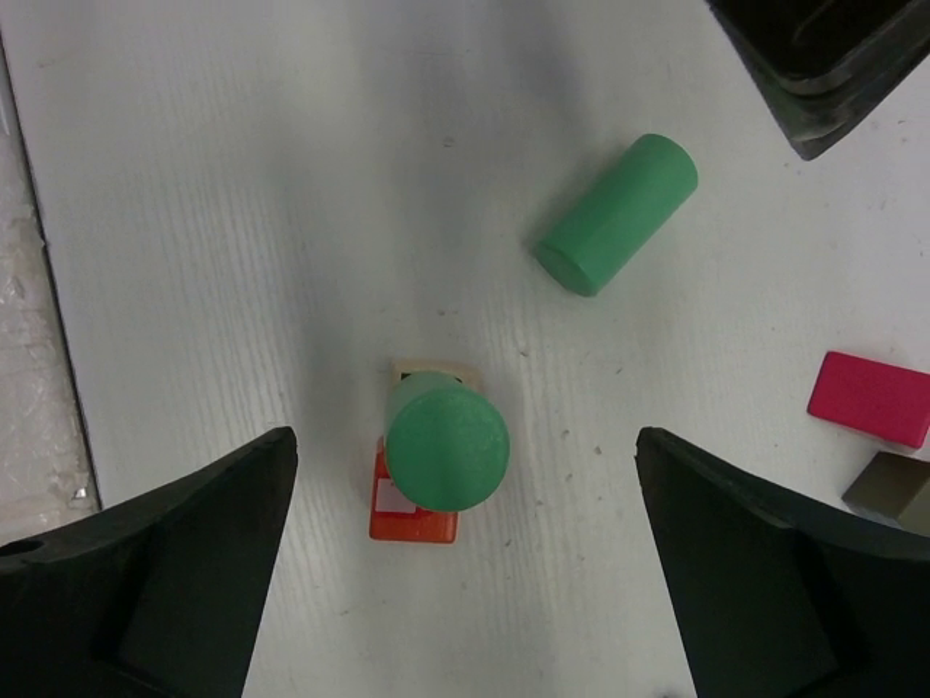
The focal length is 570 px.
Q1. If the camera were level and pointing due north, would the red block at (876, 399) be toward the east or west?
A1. East

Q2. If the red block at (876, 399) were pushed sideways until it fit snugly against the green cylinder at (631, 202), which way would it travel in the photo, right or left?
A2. Left

